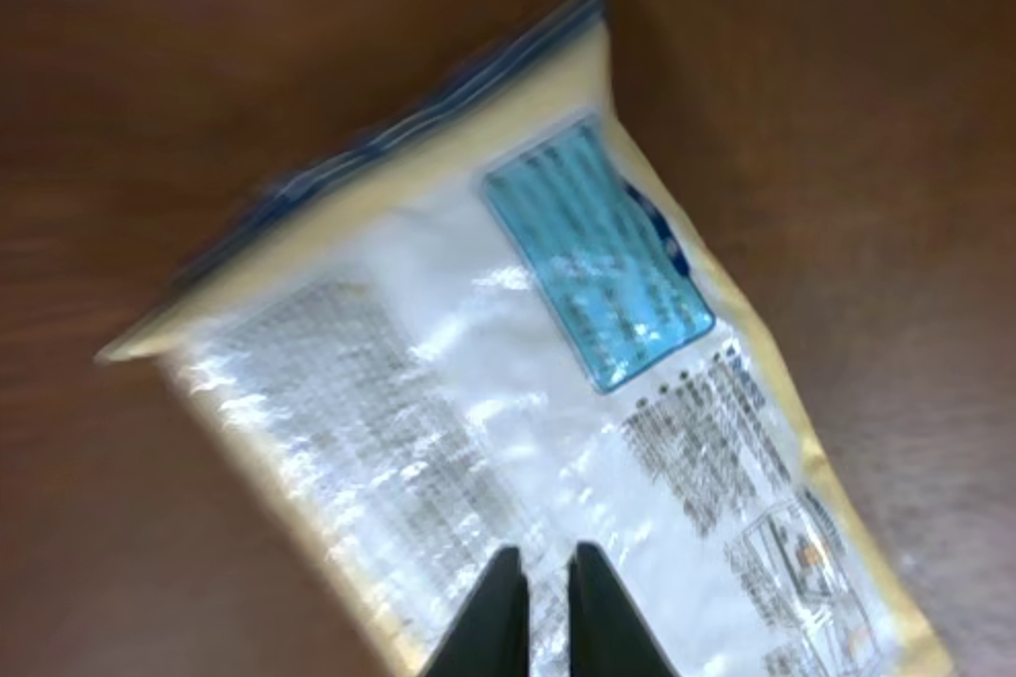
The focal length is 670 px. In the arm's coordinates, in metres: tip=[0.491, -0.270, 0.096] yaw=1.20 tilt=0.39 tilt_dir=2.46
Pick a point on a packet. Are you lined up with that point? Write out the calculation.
Packet: pixel (510, 384)
Spot straight below the gripper: (514, 449)
Offset right in the image ≈ -0.001 m
Offset up in the image ≈ 0.018 m
Image right, in the arm's axes = (cos(yaw), sin(yaw)) = (cos(1.20), sin(1.20)) = (0.362, 0.932)
Image up, in the arm's axes = (-sin(yaw), cos(yaw)) = (-0.932, 0.362)
Move = offset right × image right + offset up × image up = -0.001 × (0.362, 0.932) + 0.018 × (-0.932, 0.362) = (-0.017, 0.006) m
New position = tip + move = (0.491, -0.270) + (-0.017, 0.006) = (0.474, -0.264) m
Length of the move = √((-0.017)² + 0.006²) = 0.018 m
Lined up (within 0.02 m)? 0.018 < 0.02, so yes
